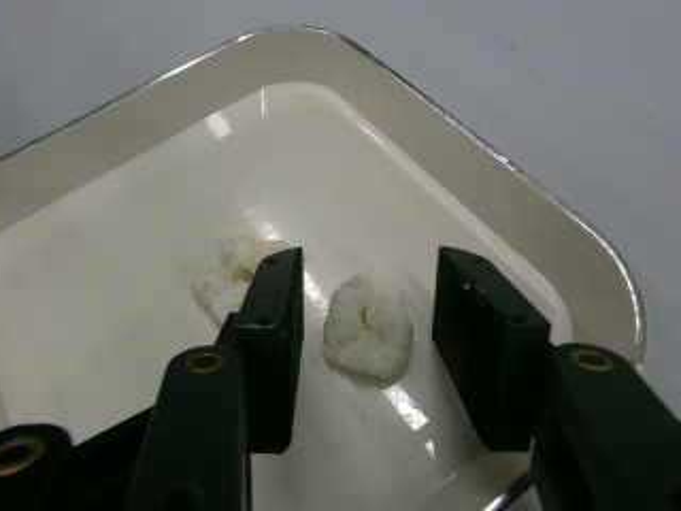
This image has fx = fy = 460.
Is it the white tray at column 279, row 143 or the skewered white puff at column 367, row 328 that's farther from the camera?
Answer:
white tray
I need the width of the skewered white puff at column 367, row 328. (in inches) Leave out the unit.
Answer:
0.8
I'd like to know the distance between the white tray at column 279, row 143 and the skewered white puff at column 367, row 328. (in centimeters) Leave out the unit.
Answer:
7.5
